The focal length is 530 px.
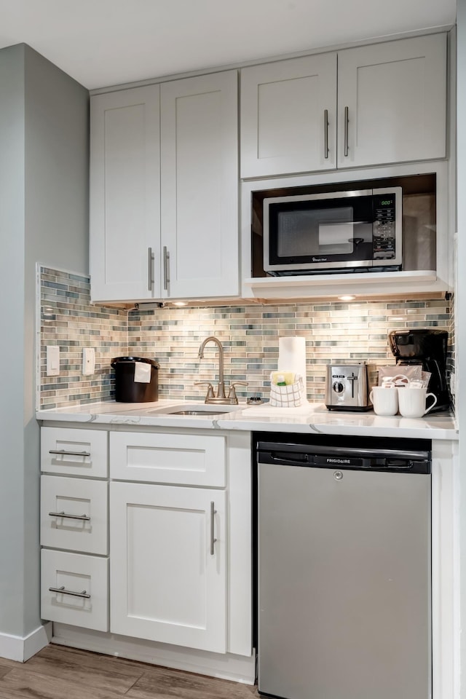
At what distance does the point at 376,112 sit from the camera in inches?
81.8

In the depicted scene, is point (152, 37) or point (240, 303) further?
point (240, 303)

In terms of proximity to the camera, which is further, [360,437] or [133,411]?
[133,411]

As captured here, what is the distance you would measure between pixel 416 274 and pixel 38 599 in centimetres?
201

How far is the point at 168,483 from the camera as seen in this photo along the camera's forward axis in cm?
205

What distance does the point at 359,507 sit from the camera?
1.77 metres

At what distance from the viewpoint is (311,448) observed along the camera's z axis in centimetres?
183

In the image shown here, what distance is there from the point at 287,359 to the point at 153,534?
0.96 m

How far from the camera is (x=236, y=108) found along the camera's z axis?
7.45 feet

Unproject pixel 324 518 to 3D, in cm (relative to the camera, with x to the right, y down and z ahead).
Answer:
(31, 57, 181)

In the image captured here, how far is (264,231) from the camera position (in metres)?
2.18

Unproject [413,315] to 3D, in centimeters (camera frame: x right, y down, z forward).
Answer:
(80, -15, 238)

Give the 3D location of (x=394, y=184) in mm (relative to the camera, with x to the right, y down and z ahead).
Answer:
(658, -673, 2180)

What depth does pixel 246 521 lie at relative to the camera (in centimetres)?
195

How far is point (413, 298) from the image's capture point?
235 cm

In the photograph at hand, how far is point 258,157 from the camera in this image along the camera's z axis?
2234 mm

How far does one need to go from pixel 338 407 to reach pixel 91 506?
109cm

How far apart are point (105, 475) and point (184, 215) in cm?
116

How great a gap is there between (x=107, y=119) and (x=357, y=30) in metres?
1.16

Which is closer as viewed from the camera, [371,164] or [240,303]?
[371,164]

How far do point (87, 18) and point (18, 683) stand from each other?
8.09ft
